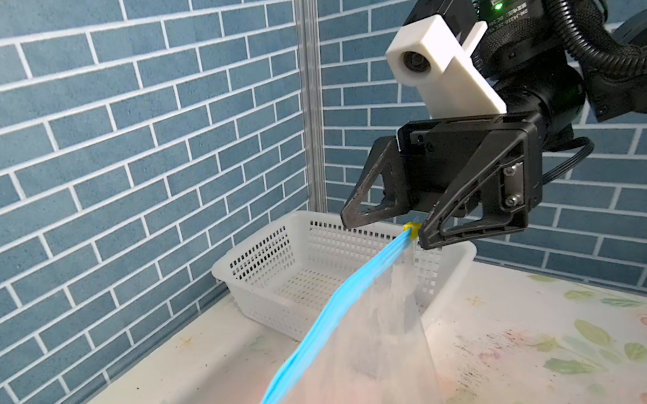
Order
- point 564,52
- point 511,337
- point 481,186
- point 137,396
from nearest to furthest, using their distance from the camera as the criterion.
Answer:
point 481,186, point 564,52, point 137,396, point 511,337

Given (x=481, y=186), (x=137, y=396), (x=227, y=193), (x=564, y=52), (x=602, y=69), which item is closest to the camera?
(x=481, y=186)

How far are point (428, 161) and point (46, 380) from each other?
56.2 centimetres

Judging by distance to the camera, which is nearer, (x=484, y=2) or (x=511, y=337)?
(x=484, y=2)

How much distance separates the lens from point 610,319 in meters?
0.62

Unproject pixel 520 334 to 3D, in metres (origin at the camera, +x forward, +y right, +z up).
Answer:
(0.589, 0.278, -0.188)

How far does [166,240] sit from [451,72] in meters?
0.50

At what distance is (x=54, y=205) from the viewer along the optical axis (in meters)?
0.43

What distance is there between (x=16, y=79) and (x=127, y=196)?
19.6 centimetres

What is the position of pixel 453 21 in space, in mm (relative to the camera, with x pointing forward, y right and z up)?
(254, 68, 92)

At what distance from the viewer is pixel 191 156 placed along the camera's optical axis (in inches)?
24.82

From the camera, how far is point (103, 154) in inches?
19.23

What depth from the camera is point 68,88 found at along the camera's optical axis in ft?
1.46

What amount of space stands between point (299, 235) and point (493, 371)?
1.296 feet

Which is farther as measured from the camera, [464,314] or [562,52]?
[464,314]

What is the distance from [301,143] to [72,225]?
1.875 ft

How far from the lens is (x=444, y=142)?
296mm

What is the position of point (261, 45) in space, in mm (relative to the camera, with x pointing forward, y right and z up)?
(761, -132, 278)

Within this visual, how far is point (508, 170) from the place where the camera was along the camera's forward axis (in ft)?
0.84

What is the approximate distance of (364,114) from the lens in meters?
0.87

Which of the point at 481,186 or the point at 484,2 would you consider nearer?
the point at 481,186

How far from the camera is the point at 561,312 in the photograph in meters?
0.63
